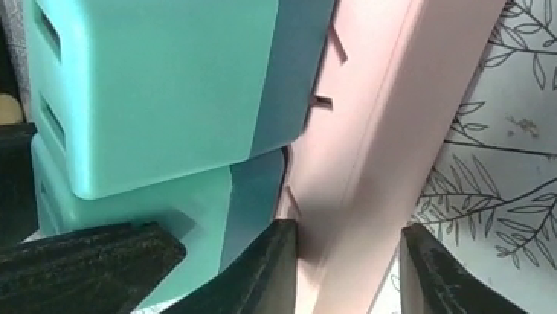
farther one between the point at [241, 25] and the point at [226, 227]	point at [226, 227]
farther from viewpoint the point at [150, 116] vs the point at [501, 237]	point at [501, 237]
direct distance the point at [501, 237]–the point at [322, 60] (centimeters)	5.4
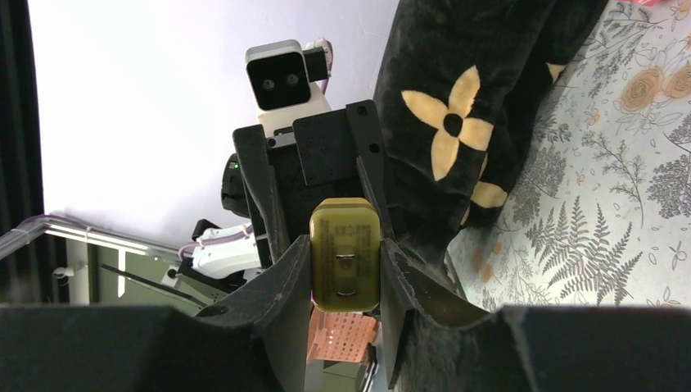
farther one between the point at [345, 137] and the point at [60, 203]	point at [60, 203]
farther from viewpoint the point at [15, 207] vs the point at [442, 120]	point at [15, 207]
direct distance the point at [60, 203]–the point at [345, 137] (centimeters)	95.3
